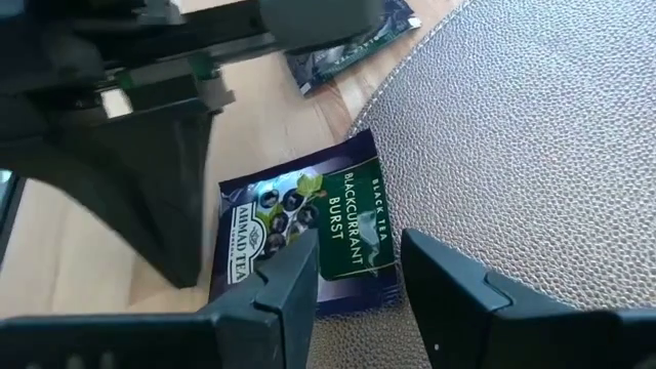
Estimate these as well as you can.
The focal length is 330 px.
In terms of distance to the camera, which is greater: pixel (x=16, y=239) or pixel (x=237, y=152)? pixel (x=16, y=239)
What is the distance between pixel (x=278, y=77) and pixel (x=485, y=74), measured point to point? 10.1 cm
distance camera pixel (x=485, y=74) 12.9 cm
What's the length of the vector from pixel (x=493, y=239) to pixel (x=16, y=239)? 26.4 cm
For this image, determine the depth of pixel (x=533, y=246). 9.8 cm
